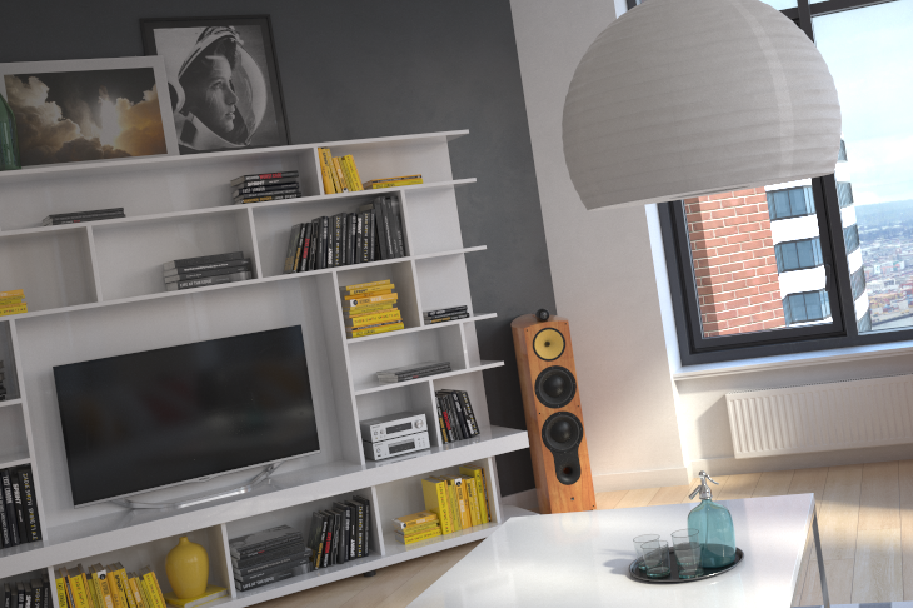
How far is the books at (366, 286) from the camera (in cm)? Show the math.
Opposite edges: (340, 291), (391, 283)
True span: about 26.0 cm
Span in the image = sqrt((391 - 340)^2 + (291 - 283)^2) = 52 px
Focal length: about 1110 px
Distance from the camera = focal length * true span / span in the image = 1110 * 26.0 / 52 = 555.0 cm
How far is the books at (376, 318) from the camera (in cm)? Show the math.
Opposite edges: (345, 323), (400, 314)
True span: about 27.8 cm
Span in the image = sqrt((400 - 345)^2 + (323 - 314)^2) = 56 px
Distance from the camera = focal length * true span / span in the image = 1110 * 27.8 / 56 = 551.0 cm
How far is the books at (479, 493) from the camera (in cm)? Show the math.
Opposite edges: (462, 465), (487, 522)
True span: about 31.5 cm
Span in the image = sqrt((487 - 462)^2 + (522 - 465)^2) = 62 px
Distance from the camera = focal length * true span / span in the image = 1110 * 31.5 / 62 = 564.0 cm
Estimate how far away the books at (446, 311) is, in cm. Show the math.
Opposite edges: (424, 314), (467, 310)
True span: about 22.2 cm
Span in the image = sqrt((467 - 424)^2 + (314 - 310)^2) = 43 px
Distance from the camera = focal length * true span / span in the image = 1110 * 22.2 / 43 = 573.1 cm
